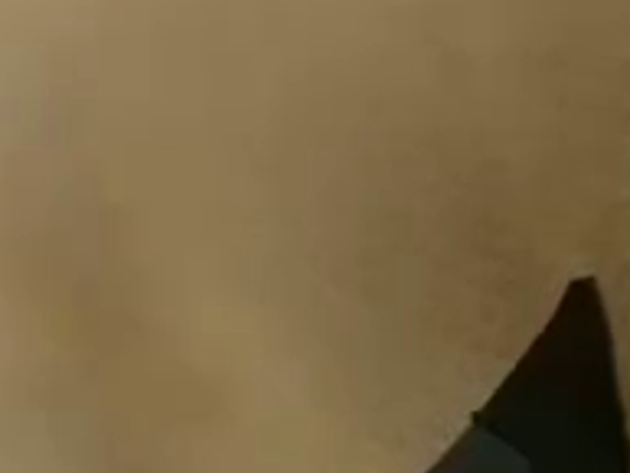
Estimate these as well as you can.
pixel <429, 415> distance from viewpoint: 17.5cm
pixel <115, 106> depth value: 18.1cm
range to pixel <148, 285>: 17.8cm
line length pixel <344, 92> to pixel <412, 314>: 3.9cm
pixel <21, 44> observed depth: 18.2cm
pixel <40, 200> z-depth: 17.9cm
